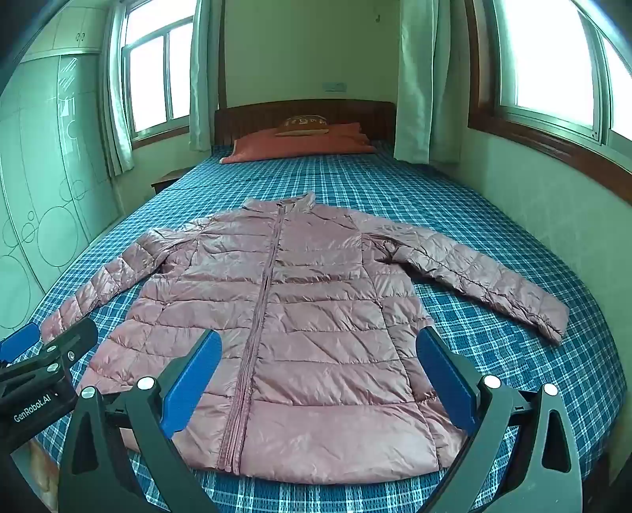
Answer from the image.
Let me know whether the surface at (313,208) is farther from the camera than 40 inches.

no

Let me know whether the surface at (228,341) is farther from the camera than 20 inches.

no

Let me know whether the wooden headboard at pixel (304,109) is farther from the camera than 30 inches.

yes

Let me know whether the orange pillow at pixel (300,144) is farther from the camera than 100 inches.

no

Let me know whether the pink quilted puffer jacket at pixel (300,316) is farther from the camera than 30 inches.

no

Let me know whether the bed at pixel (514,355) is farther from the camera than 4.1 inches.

yes

